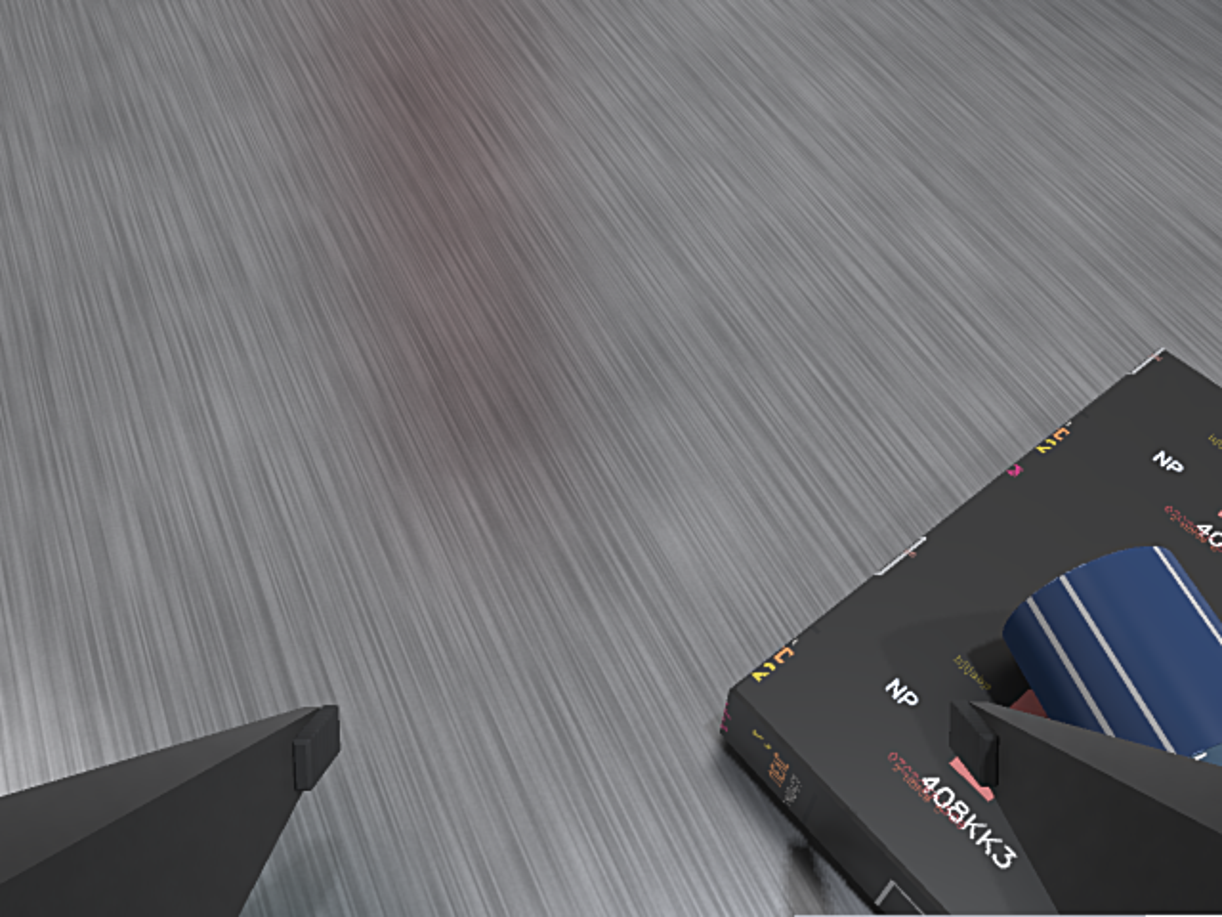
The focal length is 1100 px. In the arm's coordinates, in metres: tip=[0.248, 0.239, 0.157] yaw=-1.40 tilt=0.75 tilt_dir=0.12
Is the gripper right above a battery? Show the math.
Battery: at (1125, 652)
Going straight down, the gripper lands at: (629, 876)
Error right in the image ≈ 0.080 m
Error up in the image ≈ 0.021 m
Image right, in the arm's axes = (cos(yaw), sin(yaw)) = (cos(-1.40), sin(-1.40)) = (0.170, -0.985)
Image up, in the arm's axes = (-sin(yaw), cos(yaw)) = (0.985, 0.170)
Move = error right · image right + error up · image up = 0.080 · (0.170, -0.985) + 0.021 · (0.985, 0.170) = (0.034, -0.075) m
New position = tip + move = (0.248, 0.239) + (0.034, -0.075) = (0.282, 0.164) m
Length of the move = √(0.034² + (-0.075)²) = 0.082 m
Lined up (within 0.02 m)? 0.082 ≥ 0.02, so no
